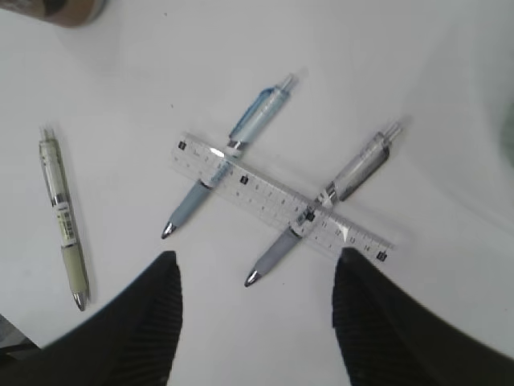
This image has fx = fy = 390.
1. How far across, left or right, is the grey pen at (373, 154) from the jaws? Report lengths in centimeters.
Just about 7.5cm right.
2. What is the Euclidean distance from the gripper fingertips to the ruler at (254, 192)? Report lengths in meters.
Looks like 0.143m.
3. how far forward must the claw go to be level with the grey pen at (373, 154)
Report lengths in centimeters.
12.4cm in the pointing direction.
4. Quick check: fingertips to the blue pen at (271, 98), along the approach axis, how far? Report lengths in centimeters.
Around 15.2cm to go.
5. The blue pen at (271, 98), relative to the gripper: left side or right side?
The blue pen at (271, 98)? right.
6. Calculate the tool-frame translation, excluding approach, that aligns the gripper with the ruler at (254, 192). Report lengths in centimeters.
You'd move 0.2cm right and 4.5cm down.
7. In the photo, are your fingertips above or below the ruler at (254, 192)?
The fingertips appear below the ruler at (254, 192) in the photo.
